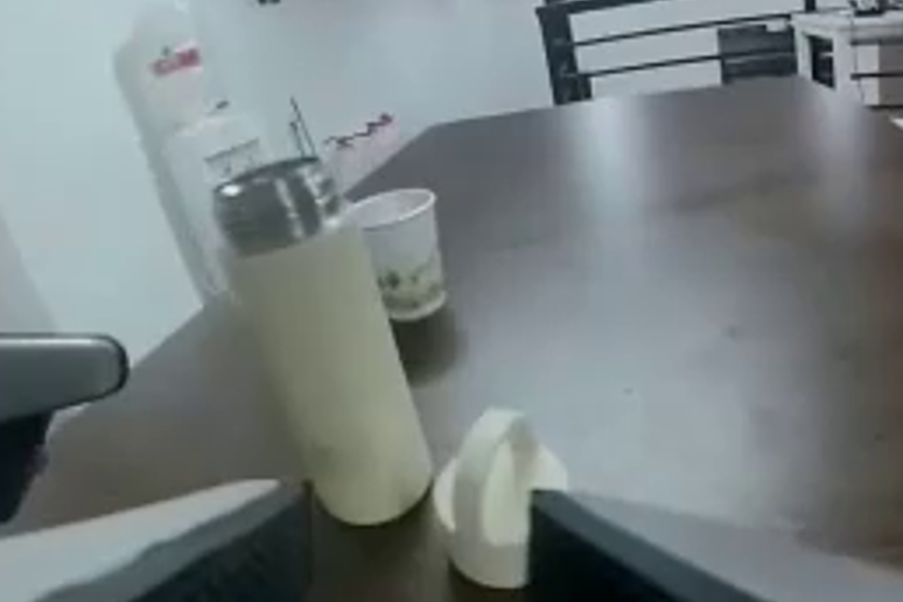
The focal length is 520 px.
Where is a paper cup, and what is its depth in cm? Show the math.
Location: (400, 246)
Edges: (385, 191), (427, 317)
Span in the image = √((427 − 385)² + (317 − 191)²) = 133 px
Real span ≈ 10.5 cm
Depth = focal length × real span / span in the image = 520 × 10.5 / 133 = 41.1 cm
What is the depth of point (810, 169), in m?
0.48
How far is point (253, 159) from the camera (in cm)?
187.2
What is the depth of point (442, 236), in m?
0.56
